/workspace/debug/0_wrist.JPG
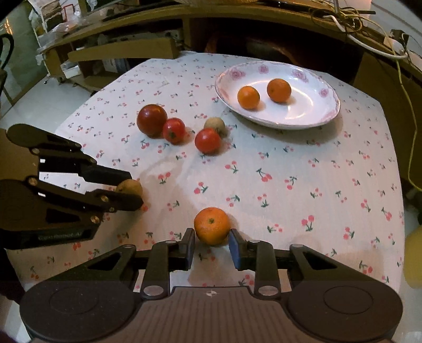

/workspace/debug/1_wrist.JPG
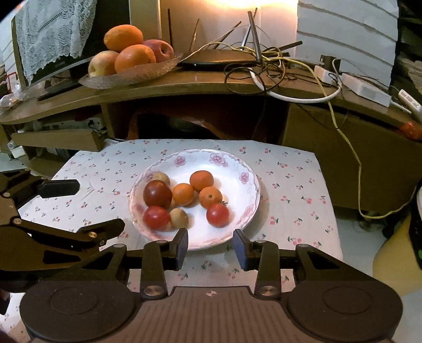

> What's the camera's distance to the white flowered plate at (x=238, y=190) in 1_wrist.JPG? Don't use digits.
Eleven inches.
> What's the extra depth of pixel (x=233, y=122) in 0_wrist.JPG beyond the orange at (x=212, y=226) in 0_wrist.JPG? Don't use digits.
Four inches.
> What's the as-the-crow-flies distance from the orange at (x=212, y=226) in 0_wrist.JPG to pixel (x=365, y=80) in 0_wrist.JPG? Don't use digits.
Sixteen inches.
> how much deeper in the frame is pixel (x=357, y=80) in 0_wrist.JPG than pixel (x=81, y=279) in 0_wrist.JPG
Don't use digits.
Nine inches.
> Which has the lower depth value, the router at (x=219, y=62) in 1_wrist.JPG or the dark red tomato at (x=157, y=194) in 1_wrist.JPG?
The dark red tomato.
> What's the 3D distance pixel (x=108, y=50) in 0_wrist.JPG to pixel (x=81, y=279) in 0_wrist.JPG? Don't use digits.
Twenty-eight inches.
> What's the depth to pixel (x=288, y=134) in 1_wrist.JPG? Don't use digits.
Fourteen inches.
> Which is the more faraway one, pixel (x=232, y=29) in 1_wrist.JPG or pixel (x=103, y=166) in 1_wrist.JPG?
Pixel (x=232, y=29) in 1_wrist.JPG.
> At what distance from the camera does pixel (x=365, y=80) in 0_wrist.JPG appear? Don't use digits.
Ten inches.
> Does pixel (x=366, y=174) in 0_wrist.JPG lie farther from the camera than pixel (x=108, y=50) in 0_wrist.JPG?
No.
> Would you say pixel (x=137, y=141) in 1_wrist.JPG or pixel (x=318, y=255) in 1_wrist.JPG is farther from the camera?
Pixel (x=137, y=141) in 1_wrist.JPG.
